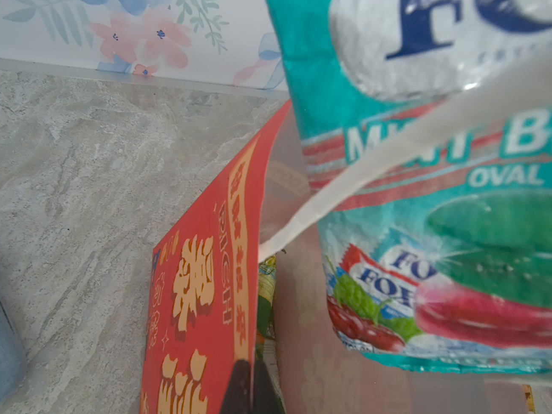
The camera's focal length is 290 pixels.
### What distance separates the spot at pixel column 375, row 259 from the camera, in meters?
0.084 meters

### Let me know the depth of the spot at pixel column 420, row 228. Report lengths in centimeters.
7.6 centimeters

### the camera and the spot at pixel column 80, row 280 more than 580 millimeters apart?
nope

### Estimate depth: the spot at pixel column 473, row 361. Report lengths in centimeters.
9.2 centimeters

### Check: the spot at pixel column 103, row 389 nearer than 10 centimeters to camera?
nope

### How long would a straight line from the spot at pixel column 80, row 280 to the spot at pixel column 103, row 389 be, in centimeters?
10.9 centimeters

